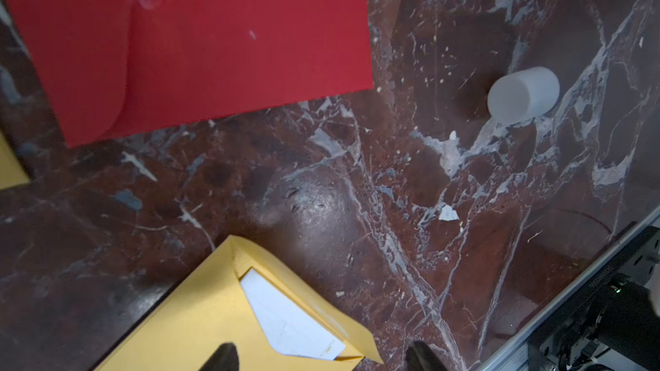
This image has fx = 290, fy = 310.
I'm about to grab the white cap @ [523, 96]. How wide is it? approximately 0.022 meters
